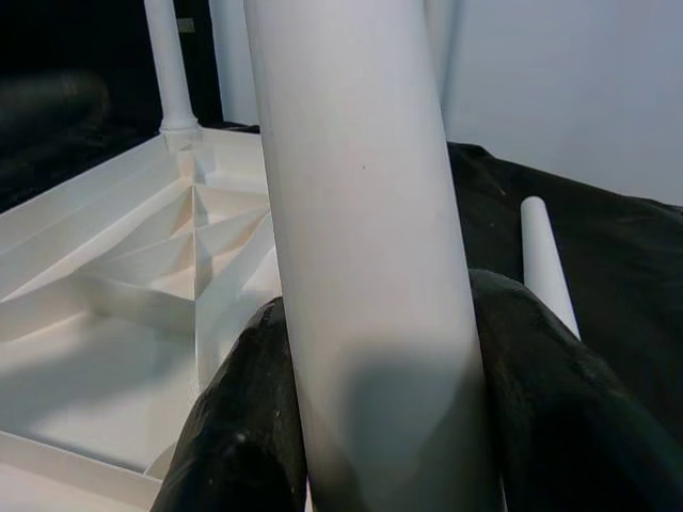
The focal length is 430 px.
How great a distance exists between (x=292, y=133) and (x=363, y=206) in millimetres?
16

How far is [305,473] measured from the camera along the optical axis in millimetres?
70

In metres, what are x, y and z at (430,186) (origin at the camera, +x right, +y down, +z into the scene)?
(0.014, -0.010, 0.067)

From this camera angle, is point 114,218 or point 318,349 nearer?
point 318,349

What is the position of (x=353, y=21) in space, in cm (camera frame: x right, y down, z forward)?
(0.2, -3.4, 6.4)

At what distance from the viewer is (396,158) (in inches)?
2.55

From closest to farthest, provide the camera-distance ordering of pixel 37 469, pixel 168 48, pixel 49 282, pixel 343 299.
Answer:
pixel 343 299, pixel 37 469, pixel 49 282, pixel 168 48

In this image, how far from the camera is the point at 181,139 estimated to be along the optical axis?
514 millimetres

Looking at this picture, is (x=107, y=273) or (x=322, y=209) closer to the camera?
(x=322, y=209)

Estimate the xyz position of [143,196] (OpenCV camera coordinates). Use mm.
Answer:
(-197, -53, 428)

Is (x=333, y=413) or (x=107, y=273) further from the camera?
(x=107, y=273)

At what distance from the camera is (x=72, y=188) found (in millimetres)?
398

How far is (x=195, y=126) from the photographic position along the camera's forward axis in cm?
54.2

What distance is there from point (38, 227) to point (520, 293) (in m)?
0.40

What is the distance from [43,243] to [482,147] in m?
0.47

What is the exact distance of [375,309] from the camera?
6.3 centimetres

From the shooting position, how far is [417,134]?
67 mm

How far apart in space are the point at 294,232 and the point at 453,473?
0.04m

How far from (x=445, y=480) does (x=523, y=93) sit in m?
0.54

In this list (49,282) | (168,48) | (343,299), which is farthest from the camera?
(168,48)

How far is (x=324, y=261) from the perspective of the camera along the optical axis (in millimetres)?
65

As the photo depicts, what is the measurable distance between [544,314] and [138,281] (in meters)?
0.31

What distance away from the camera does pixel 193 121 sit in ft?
1.79
